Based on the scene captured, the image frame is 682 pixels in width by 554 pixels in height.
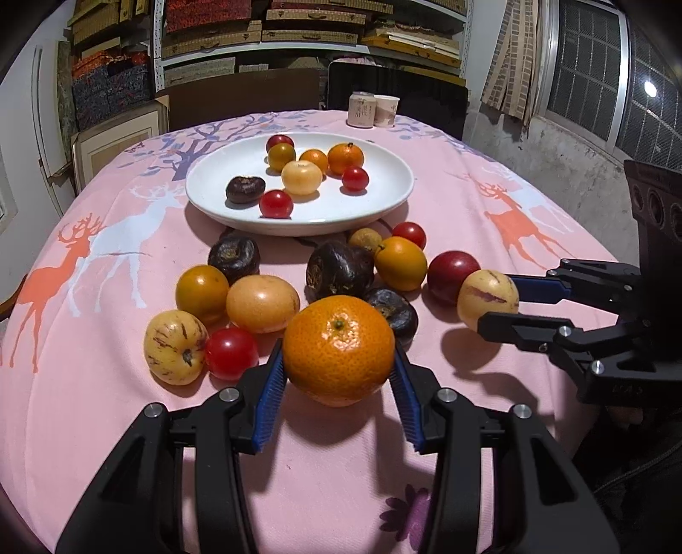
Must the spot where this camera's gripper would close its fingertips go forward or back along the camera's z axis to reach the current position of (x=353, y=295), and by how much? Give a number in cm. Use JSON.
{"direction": "forward", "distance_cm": 2.4}

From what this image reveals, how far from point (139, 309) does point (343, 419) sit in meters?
0.160

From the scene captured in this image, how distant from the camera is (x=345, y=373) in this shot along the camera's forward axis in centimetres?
9.0

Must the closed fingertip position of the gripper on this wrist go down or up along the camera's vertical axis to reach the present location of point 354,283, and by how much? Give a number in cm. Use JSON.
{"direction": "up", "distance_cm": 3.3}

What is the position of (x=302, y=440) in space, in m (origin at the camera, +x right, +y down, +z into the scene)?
(-0.017, 0.080, 0.113)

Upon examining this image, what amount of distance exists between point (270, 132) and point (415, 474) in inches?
23.46

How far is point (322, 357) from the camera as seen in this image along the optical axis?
0.091 metres

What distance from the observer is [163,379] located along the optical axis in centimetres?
11.0

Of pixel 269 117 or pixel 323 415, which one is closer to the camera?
pixel 323 415

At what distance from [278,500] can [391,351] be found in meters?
0.090

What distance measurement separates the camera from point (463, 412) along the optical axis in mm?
66

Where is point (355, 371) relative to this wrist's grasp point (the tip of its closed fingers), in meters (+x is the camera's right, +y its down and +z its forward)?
(0.007, -0.002, -0.040)

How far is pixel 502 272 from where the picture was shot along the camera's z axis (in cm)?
20.9

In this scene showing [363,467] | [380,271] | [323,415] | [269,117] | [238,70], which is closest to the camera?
[363,467]

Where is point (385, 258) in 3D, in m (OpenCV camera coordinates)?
(0.033, -0.016, 0.175)

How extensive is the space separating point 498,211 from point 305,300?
12.03 inches

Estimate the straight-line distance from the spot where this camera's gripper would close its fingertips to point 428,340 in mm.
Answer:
68

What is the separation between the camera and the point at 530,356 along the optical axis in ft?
0.484

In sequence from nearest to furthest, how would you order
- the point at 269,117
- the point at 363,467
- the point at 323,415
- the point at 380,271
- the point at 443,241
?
the point at 363,467, the point at 323,415, the point at 380,271, the point at 443,241, the point at 269,117

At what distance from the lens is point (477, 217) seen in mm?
273

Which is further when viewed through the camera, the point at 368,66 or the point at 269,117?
the point at 368,66

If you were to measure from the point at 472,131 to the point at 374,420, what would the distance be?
202.5cm

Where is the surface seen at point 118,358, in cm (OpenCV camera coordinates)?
(-14.5, 5.1, 12.2)

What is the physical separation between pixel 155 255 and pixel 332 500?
0.232 m

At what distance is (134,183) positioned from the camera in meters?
0.292

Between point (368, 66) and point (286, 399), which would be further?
point (368, 66)

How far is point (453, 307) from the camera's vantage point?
18.3 centimetres
